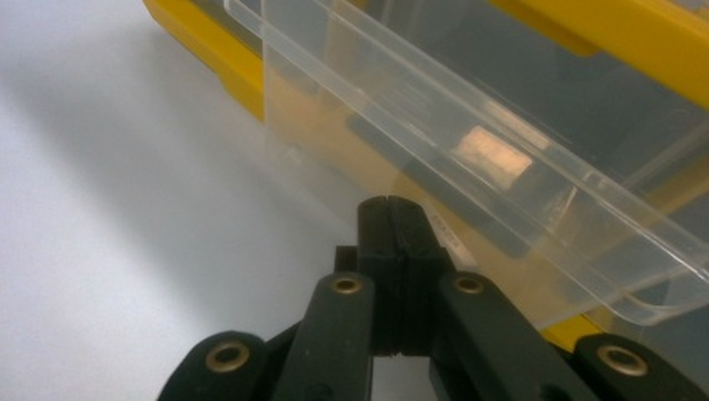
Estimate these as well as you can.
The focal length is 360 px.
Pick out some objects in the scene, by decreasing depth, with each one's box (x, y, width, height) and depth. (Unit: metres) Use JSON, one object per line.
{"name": "yellow plastic frame", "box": [144, 0, 120, 120], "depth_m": 0.180}
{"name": "yellow plastic frame", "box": [490, 0, 219, 109], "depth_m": 0.074}

